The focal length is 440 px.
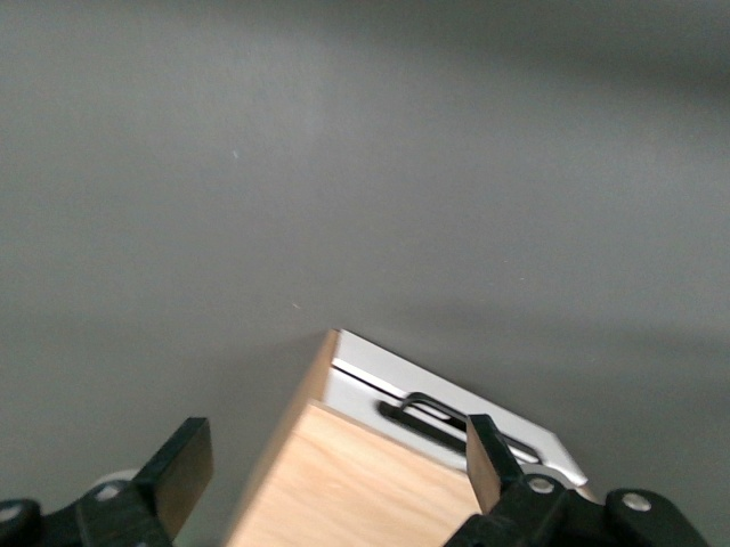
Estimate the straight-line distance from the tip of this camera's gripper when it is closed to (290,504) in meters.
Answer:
0.282

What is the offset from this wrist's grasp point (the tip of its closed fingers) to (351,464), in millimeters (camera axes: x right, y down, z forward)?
(-4, 103, 227)

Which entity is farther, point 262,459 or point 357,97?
point 262,459

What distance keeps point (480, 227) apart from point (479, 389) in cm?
22.0

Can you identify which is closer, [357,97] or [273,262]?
[357,97]

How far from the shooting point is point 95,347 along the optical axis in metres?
0.590

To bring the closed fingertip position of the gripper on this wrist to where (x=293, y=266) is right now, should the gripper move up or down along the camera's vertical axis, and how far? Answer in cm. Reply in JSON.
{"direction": "up", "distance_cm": 7.8}

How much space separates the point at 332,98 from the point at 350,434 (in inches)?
14.95

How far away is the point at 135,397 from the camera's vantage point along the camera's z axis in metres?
0.605

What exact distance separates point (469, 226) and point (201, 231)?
0.339 meters

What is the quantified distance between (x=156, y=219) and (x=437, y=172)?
35.7 cm

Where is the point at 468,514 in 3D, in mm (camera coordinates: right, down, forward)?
(90, 214, 398)

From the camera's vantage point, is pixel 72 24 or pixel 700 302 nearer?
pixel 72 24

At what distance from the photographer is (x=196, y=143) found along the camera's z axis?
537 mm

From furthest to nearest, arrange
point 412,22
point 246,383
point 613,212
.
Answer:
point 246,383
point 613,212
point 412,22

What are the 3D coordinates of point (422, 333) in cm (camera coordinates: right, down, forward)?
(7.1, 7.3, 58.5)

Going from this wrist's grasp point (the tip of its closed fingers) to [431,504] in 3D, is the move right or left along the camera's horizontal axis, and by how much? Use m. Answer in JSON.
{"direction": "right", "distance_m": 0.067}

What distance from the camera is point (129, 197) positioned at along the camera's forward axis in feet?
1.805

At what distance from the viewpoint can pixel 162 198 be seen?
550 mm

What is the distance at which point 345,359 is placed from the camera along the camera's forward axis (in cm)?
48.6

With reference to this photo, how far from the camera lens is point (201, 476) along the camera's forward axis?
0.143m

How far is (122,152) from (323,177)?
9.78 inches

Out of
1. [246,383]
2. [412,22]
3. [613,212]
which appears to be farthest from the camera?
[246,383]

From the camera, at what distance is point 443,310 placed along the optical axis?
57.9 cm

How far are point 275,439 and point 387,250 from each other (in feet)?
0.927

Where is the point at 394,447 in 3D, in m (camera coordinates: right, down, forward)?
(0.022, 0.148, 0.387)

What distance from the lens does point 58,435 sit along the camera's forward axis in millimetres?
617
